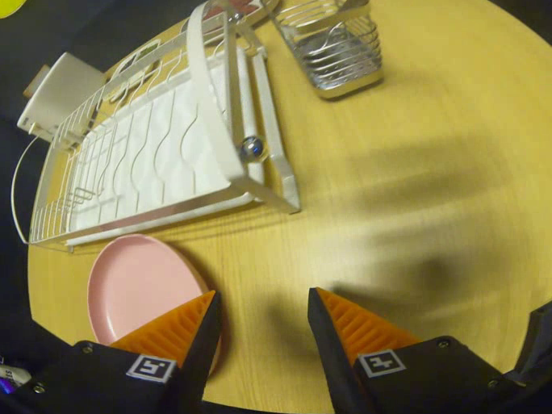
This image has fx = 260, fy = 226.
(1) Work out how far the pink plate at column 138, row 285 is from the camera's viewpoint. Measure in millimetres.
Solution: Roughly 239mm.
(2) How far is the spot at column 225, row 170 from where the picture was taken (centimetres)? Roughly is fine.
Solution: I'd estimate 13cm.
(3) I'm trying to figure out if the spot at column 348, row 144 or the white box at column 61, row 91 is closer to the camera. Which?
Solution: The closer one is the spot at column 348, row 144.
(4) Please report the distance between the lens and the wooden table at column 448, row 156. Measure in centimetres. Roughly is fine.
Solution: It's 16cm away.
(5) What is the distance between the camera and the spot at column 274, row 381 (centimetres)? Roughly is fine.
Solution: Depth: 17cm.
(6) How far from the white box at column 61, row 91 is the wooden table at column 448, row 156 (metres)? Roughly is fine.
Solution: Just about 0.65m.
